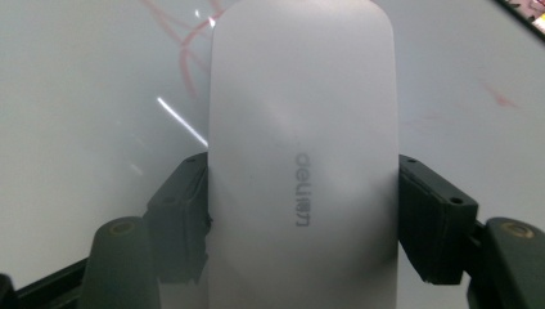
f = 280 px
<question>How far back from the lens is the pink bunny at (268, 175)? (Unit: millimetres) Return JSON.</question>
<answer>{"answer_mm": null}</answer>
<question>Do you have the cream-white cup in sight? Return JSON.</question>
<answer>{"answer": false}</answer>
<question>Is there an eraser in this image? Return JSON.</question>
<answer>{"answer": true}</answer>
